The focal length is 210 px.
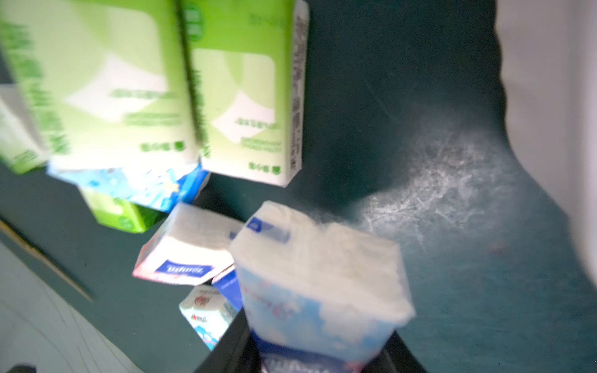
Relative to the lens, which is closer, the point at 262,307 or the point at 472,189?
the point at 262,307

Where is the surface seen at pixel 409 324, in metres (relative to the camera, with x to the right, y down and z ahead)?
(0.080, 0.097, 0.154)

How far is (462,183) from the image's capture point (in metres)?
0.105

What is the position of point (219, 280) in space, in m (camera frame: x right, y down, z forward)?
(-0.061, 0.067, 0.156)

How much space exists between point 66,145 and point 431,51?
0.152 meters

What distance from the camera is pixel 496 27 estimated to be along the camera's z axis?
77 mm

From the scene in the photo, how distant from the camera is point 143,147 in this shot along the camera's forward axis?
0.091m

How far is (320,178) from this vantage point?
0.422ft

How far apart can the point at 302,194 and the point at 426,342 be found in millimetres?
142

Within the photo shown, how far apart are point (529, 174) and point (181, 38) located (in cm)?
16.2

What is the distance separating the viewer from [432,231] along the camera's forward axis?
0.120 m

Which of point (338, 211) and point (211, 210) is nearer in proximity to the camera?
point (338, 211)

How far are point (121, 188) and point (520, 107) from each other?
0.202 metres

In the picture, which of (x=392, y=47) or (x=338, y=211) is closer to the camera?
(x=392, y=47)

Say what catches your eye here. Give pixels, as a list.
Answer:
- pink packet [323, 274]

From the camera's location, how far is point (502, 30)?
0.076 metres

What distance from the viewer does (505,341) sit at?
13.5cm

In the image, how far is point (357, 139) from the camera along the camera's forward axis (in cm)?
11.3
